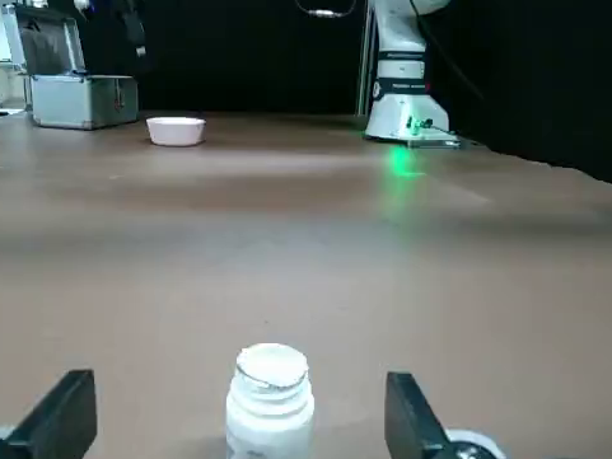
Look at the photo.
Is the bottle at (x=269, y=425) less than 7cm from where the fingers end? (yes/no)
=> Yes.
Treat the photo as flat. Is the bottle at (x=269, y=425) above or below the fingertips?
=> Below.
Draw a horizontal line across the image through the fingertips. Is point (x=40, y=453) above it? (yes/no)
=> No.
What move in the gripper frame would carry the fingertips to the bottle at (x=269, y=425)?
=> Right 0.8cm, down 2.5cm and forward 1.6cm.
